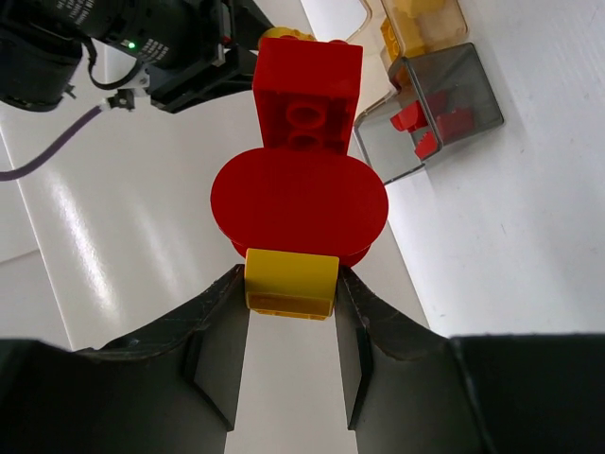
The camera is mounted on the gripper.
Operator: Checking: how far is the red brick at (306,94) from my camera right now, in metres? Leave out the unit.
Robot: 0.108
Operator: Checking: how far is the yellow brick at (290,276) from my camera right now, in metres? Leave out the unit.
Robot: 0.127
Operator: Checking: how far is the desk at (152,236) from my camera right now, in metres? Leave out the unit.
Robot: 0.581
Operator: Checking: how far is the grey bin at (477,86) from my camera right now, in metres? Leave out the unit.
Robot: 0.295
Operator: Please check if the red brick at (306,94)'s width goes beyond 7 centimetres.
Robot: no
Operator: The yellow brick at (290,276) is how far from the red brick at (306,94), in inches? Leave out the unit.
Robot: 2.3
